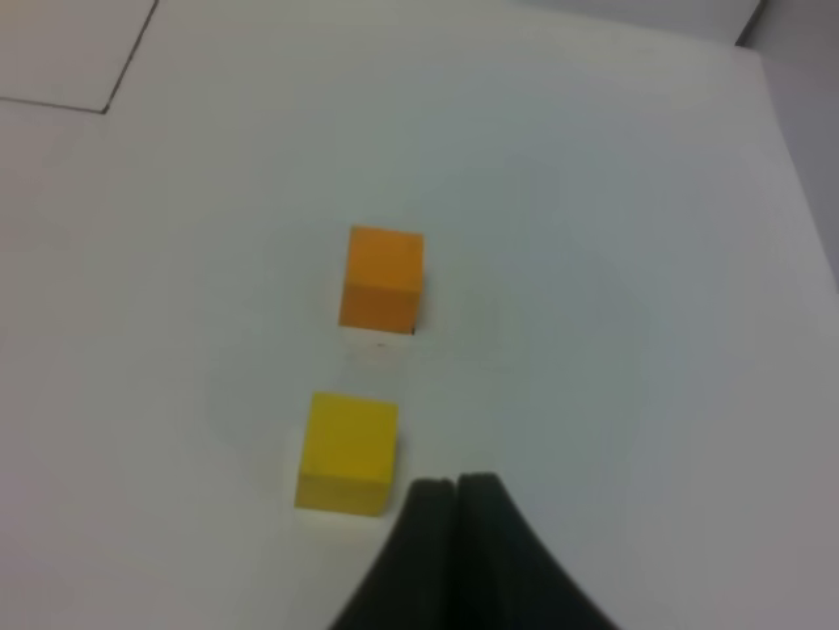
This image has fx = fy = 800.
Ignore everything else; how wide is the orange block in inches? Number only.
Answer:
1.6
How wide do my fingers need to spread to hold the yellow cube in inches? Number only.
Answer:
1.6
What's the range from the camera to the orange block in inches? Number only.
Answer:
16.4
